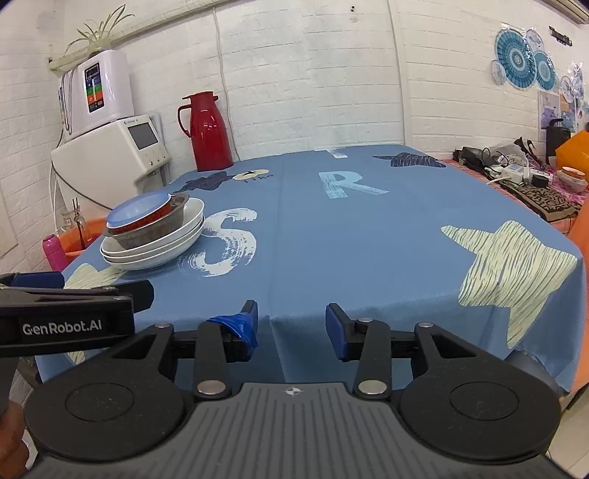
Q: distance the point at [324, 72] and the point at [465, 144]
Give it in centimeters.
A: 68.6 cm
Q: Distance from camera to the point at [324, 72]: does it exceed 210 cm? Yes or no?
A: No.
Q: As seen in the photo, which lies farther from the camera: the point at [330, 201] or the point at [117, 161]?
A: Looks like the point at [117, 161].
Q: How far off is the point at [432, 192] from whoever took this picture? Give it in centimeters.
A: 47.5 cm, roughly.
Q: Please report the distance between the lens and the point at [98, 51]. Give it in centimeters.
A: Roughly 64.5 cm from the viewpoint.
